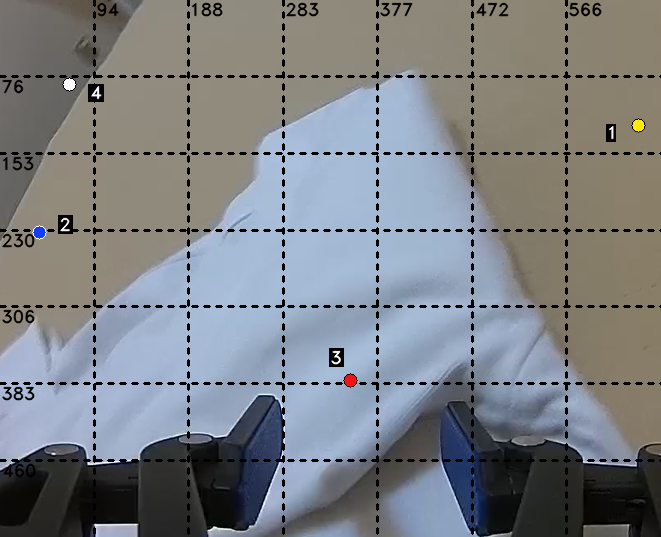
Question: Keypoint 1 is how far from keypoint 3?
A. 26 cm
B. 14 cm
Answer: B

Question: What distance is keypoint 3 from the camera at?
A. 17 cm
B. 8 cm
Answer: A

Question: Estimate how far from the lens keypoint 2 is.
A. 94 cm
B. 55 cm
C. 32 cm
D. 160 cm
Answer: B

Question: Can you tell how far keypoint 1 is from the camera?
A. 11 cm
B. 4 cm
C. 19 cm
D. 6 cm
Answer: C

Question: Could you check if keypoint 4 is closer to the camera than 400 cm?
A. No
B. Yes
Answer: B

